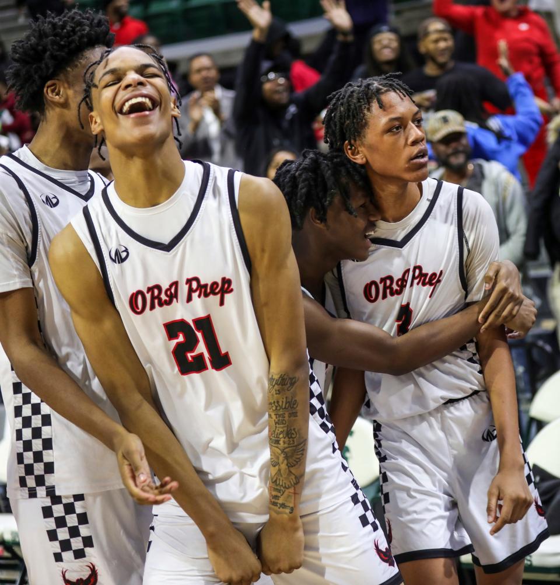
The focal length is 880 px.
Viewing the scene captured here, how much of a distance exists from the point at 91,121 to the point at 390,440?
1431 millimetres

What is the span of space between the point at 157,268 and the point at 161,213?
0.15m

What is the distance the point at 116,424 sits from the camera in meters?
2.35

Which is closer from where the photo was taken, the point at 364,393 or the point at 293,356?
the point at 293,356

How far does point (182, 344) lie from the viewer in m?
2.34

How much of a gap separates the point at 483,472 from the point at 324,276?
32.7 inches

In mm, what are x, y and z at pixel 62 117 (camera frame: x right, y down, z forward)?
(-701, -564, 2830)

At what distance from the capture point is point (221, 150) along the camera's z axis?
273 inches

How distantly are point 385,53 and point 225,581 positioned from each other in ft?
16.5

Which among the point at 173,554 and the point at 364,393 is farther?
the point at 364,393

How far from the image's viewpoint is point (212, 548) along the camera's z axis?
230 cm

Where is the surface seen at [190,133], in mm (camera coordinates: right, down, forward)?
(-716, -1266, 7027)

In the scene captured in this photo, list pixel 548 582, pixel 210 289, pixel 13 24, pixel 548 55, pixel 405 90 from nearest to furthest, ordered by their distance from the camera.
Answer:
pixel 210 289 → pixel 405 90 → pixel 548 582 → pixel 548 55 → pixel 13 24

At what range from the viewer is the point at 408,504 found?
2.87 metres

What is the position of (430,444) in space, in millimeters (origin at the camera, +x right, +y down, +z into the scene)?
(496, 502, 2904)

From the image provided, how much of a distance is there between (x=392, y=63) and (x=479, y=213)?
13.2 ft

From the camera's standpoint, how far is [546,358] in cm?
575

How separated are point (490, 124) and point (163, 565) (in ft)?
15.2

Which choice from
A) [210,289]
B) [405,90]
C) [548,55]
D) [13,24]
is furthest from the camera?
[13,24]

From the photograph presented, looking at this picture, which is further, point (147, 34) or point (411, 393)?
point (147, 34)

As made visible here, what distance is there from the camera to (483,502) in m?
2.88

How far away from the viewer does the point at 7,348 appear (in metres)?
2.55

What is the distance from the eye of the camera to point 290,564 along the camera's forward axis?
2318mm
